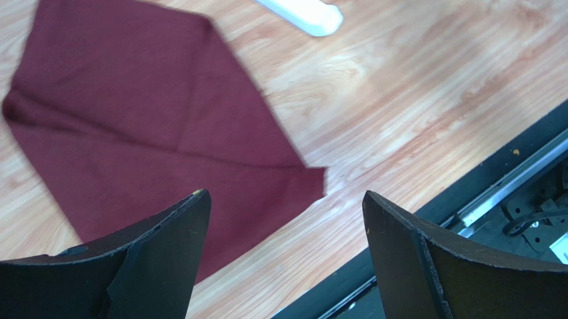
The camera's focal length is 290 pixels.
<question>Sideways adjustment for the cloth at (139, 118)? A rough figure will do. Use a full sentence.</question>
<answer>The left-right offset of the cloth at (139, 118) with respect to the end effector is 6 inches left.</answer>
<question>fingertips to the cloth at (139, 118), forward component along the tool axis only? A rough figure will do. Use a full sentence.</question>
<answer>The axial distance from the jaws to the cloth at (139, 118) is 6 inches.</answer>
